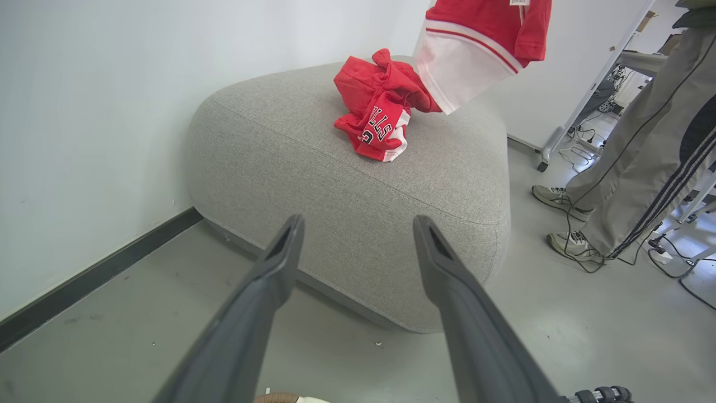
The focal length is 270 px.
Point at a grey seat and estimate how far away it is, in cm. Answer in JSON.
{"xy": [358, 184], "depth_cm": 37.6}
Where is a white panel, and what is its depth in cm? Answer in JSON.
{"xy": [464, 62], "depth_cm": 37.9}
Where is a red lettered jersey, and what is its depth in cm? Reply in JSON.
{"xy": [380, 106], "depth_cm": 35.5}
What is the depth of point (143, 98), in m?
0.392
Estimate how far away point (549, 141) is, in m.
1.612
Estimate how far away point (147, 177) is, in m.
0.462
